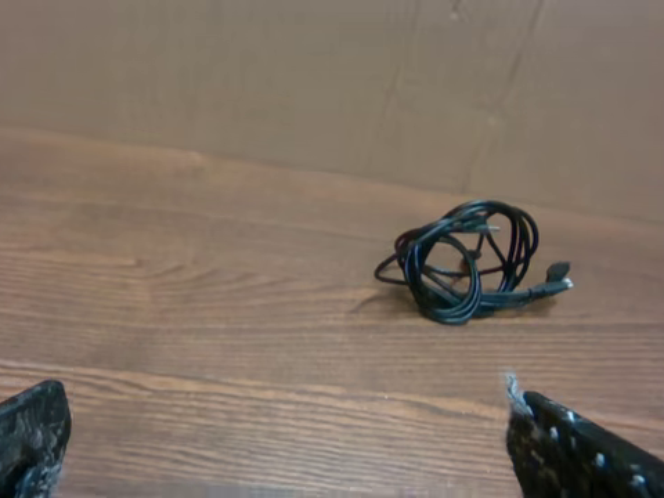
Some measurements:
### Work out which of the spot at (223, 459) and the spot at (103, 205) is closer to the camera. Reply in plain English.
It looks like the spot at (223, 459) is nearer.

### Please report the distance between the lens and the spot at (15, 305). Reply in plain English.
Maybe 30.4 centimeters.

### Can you tell how far the spot at (400, 353) is from the camera? Reply in plain English.
Estimated at 35.6 centimeters.

### Let me know the depth of the spot at (407, 78). Reply in plain English.
Depth: 57.3 centimeters.

### Order the spot at (540, 334) and the spot at (205, 302) by distance to the camera: which is closest? Reply in plain English.
The spot at (205, 302) is nearer.

